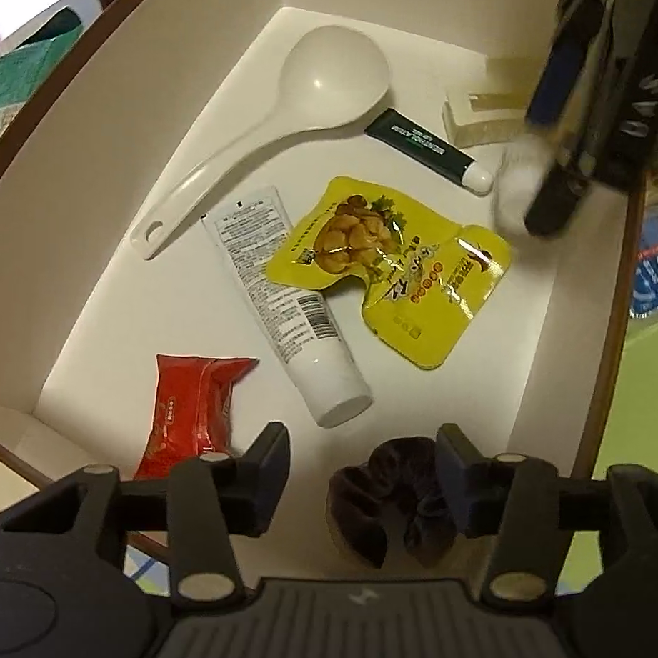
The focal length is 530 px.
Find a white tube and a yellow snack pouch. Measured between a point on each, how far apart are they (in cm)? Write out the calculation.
White tube: at (288, 307), depth ≈ 25.3 cm
Yellow snack pouch: at (389, 256), depth ≈ 26.9 cm
Gap in the image plane ≈ 5.5 cm
Depth gap = 26.9 − 25.3 = 1.6 cm
Distance = √(gap in the image plane² + depth gap²) = √(5.5² + 1.6²) = 5.7 cm
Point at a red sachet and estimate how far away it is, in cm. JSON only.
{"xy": [193, 407], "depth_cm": 23.1}
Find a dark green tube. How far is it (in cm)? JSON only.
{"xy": [428, 149], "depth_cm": 30.0}
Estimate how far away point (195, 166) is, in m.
0.311
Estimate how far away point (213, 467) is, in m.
0.096
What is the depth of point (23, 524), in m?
0.071
